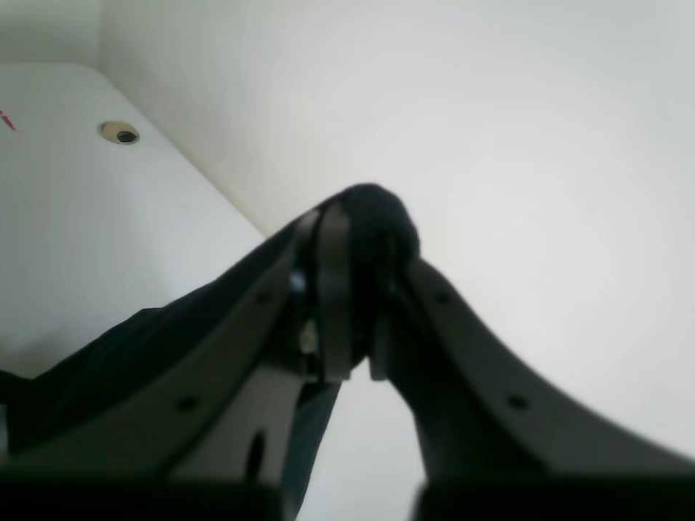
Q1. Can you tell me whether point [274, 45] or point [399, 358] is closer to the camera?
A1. point [399, 358]

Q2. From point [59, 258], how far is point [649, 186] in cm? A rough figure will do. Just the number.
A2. 79

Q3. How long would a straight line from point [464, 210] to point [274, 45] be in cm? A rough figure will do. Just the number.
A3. 44

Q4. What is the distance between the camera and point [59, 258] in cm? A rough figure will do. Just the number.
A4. 56

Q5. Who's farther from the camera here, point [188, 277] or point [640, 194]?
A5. point [188, 277]

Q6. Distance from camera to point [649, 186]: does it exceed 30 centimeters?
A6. yes

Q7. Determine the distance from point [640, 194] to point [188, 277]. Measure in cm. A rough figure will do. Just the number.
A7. 65

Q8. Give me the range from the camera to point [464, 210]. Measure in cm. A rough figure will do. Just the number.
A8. 61

